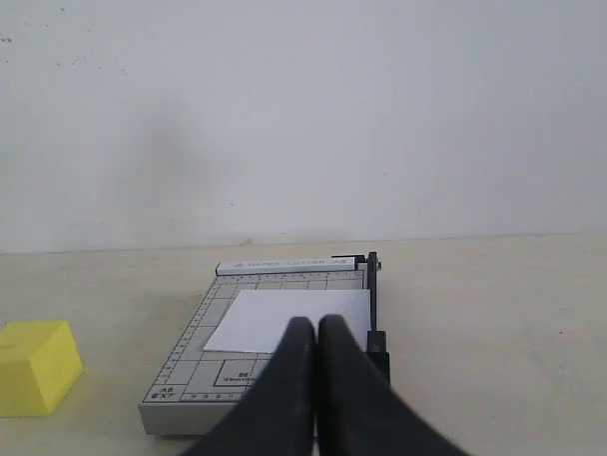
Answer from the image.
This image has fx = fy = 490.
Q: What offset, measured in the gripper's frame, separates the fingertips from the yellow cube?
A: Head 235 mm to the left, 195 mm down and 259 mm forward.
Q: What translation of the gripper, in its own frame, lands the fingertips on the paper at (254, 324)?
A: The fingertips will meet the paper at (254, 324) after a gripper-frame move of 57 mm to the left, 185 mm down and 303 mm forward.
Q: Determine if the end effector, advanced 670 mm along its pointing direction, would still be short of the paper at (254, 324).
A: no
